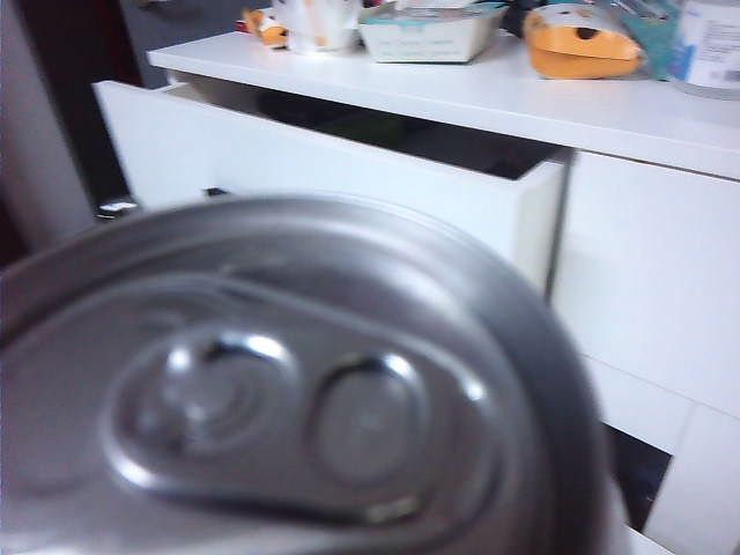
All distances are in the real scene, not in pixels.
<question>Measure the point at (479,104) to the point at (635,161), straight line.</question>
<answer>13.4 centimetres</answer>
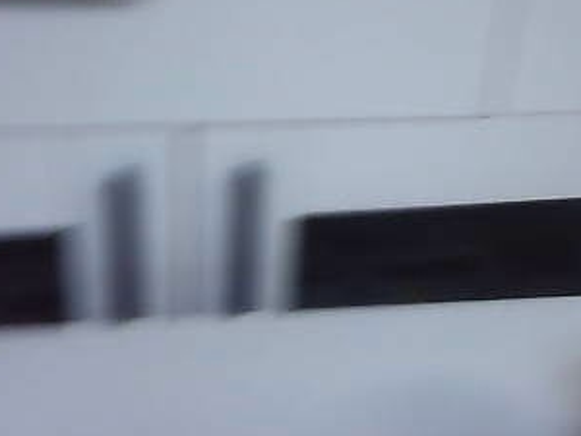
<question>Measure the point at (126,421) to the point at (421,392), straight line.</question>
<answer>16.8 centimetres</answer>
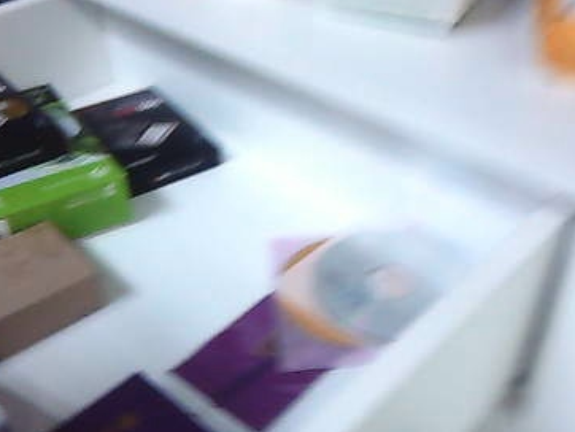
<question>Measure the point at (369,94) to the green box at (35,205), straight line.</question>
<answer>27.4 centimetres</answer>
